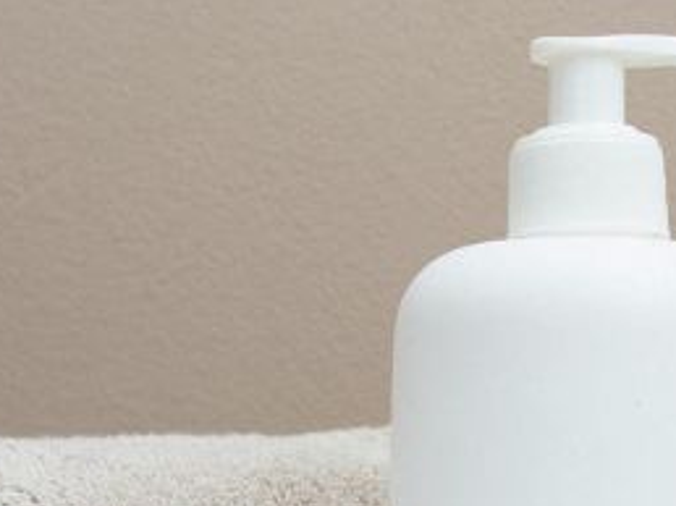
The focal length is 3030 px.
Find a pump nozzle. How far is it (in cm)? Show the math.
Pixel: (598, 137)
Edge pixels: (546, 234), (656, 35)
Apparent size = √((656 − 546)² + (234 − 35)²) = 227 px
Actual size ≈ 4.0 cm
Distance from the camera = focal length × actual size ÷ apparent size = 3030 × 4.0 ÷ 227 = 53.4 cm
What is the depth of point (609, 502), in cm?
51.4
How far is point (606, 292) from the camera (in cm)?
51.2
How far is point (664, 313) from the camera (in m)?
0.51
